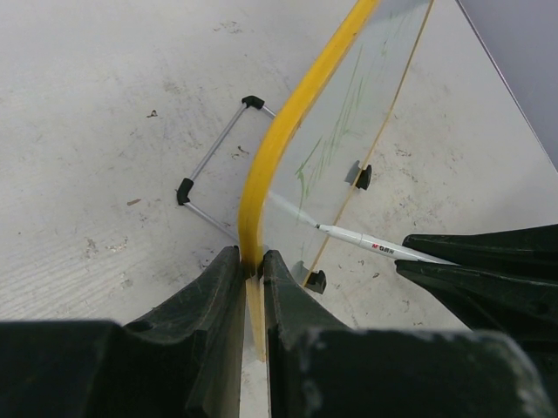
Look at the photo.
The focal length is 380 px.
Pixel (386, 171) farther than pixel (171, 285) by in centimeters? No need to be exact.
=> 17 centimetres
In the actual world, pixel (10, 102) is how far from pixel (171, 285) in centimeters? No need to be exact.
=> 21 centimetres
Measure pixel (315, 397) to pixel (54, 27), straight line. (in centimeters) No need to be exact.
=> 42 centimetres
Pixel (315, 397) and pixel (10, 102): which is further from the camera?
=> pixel (10, 102)
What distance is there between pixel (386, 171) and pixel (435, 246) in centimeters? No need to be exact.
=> 26 centimetres
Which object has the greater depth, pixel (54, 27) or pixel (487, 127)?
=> pixel (487, 127)
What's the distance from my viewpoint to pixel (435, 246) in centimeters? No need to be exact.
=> 25 centimetres
